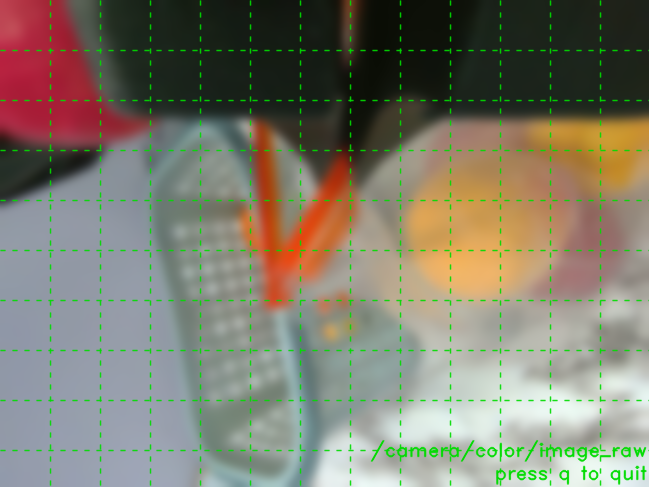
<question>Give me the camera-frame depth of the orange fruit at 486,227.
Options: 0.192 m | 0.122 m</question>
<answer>0.192 m</answer>
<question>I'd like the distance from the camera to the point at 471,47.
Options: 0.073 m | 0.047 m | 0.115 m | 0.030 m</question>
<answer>0.030 m</answer>
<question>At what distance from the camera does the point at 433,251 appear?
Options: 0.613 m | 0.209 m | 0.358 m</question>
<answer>0.209 m</answer>
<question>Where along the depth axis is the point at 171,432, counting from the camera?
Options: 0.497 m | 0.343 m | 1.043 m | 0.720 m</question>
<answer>0.720 m</answer>
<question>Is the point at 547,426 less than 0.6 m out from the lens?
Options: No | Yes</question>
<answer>Yes</answer>
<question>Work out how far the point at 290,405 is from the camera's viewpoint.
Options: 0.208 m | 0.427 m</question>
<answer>0.427 m</answer>
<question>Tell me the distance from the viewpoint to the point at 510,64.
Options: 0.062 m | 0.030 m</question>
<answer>0.030 m</answer>
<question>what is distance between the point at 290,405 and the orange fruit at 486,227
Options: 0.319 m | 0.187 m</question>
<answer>0.319 m</answer>
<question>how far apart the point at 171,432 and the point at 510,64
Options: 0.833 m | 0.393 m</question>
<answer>0.833 m</answer>
